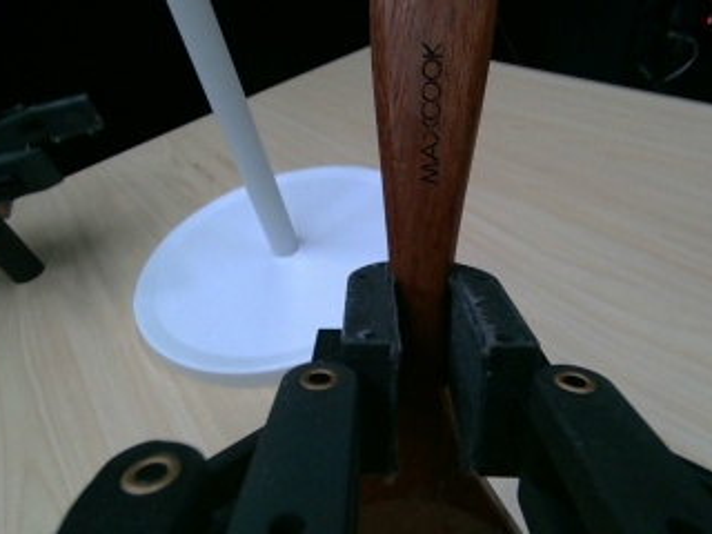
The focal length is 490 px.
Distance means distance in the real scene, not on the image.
1. need distance the spot at pixel [205, 446] to the spot at pixel [179, 181]
Use a full sentence.
distance from the spot at pixel [205, 446] to the spot at pixel [179, 181] is roughly 0.308 m
2. Please compute the straight-line distance between the spot at pixel [123, 167] and the spot at pixel [372, 417]. Use a full sentence.
In the real scene, the spot at pixel [123, 167] and the spot at pixel [372, 417] are separated by 0.537 m, point to point.
3. How far is the spot at pixel [497, 232] away from the spot at pixel [452, 392]? Use a full sentence.
The vector from the spot at pixel [497, 232] to the spot at pixel [452, 392] has a length of 0.252 m.
4. What's the z-distance of the spot at pixel [179, 181] from the camera? Use a full sentence.
Relative to the camera, the spot at pixel [179, 181] sits at a depth of 0.476 m.
5. Is the spot at pixel [497, 232] at a shallower depth than the spot at pixel [495, 455]? True or false?
false
6. Depth to the spot at pixel [123, 167], please. Use a full sentence.
Relative to the camera, the spot at pixel [123, 167] sits at a depth of 0.529 m.
